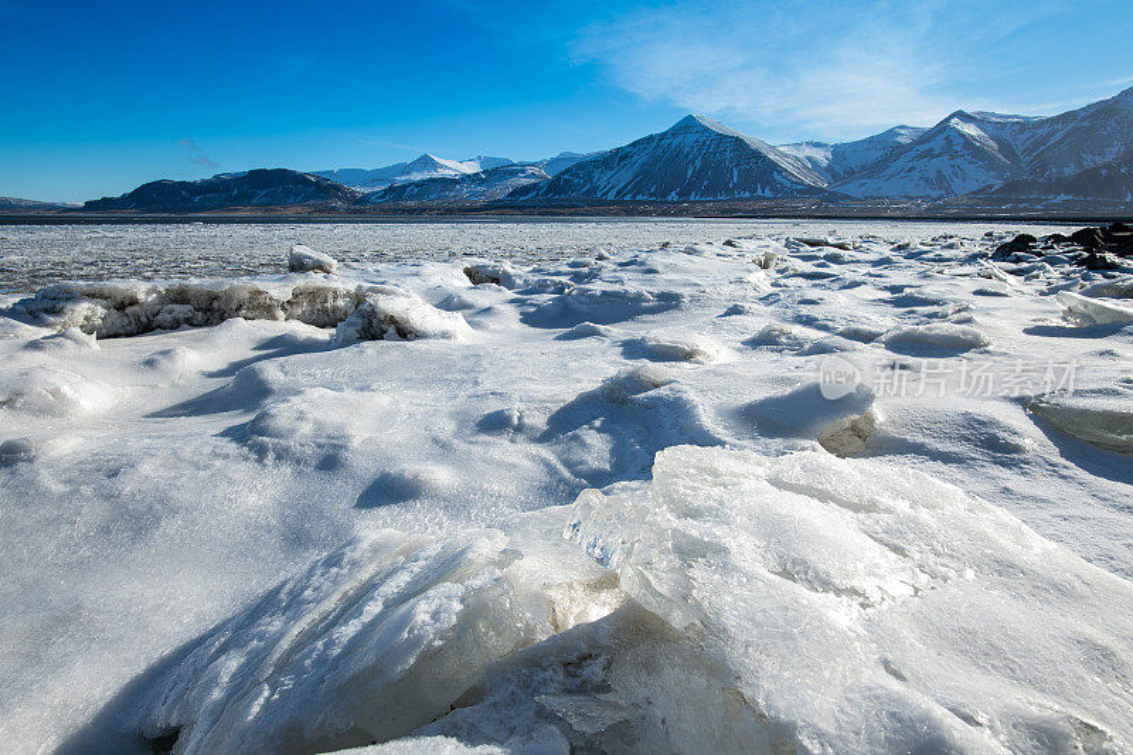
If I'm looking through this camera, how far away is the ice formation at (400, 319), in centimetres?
Around 463 centimetres.
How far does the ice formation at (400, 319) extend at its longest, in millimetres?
It measures roughly 846 millimetres.
